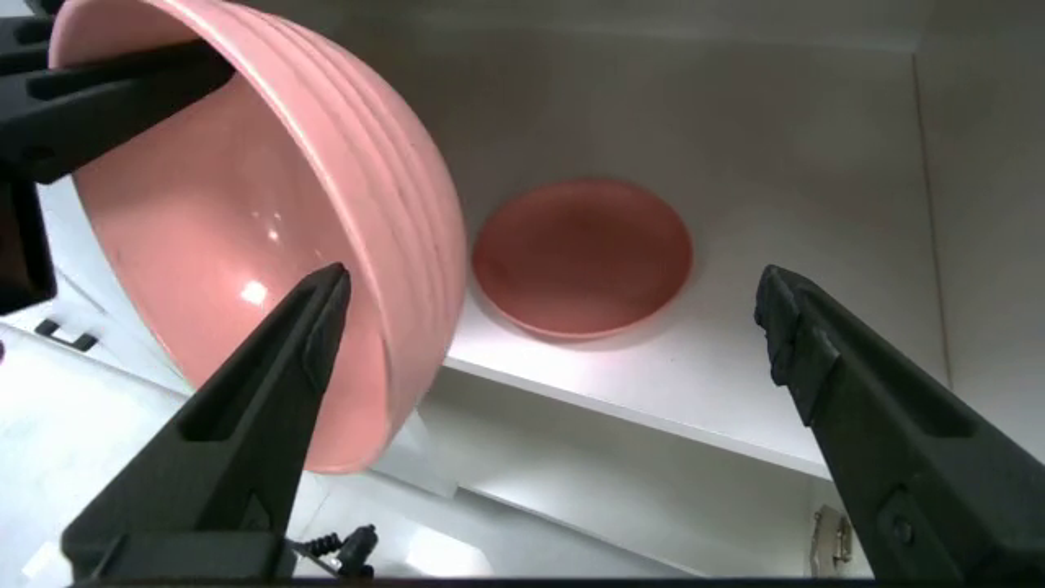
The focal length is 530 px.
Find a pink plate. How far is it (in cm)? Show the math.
Pixel: (578, 260)
Edges: (478, 283), (690, 236)
Span in pixels = √((690 - 478)² + (283 - 236)²) = 217 px
True span ≈ 15.1 cm
Distance = focal length · true span / span in pixels = 530 · 15.1 / 217 = 36.9 cm
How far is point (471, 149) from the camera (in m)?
0.478
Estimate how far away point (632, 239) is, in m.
0.385
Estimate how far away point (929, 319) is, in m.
0.320
